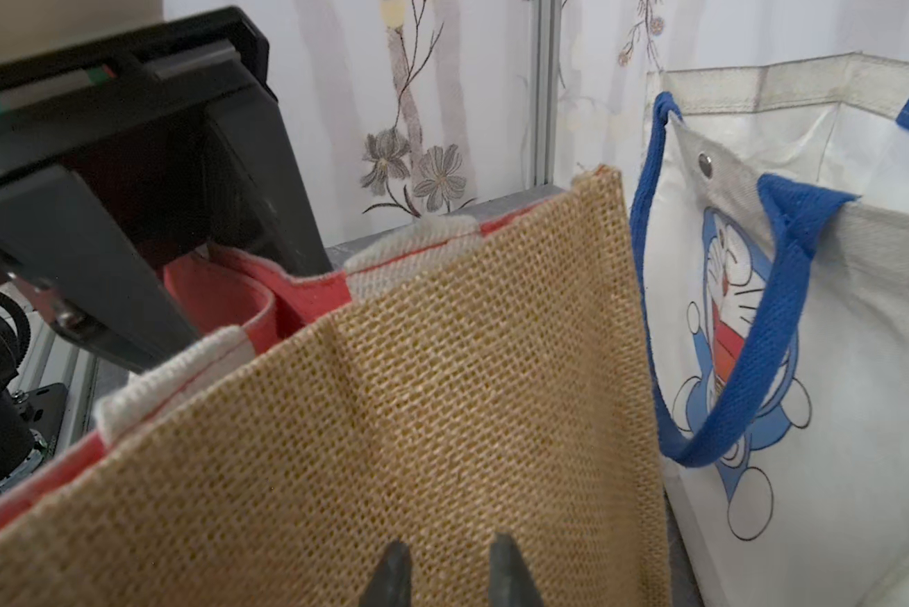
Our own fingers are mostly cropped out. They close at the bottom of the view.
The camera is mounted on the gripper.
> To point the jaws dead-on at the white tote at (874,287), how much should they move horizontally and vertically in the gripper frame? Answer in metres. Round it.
Right 0.15 metres; up 0.02 metres.
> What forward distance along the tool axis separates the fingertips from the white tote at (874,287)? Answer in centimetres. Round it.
8 centimetres.
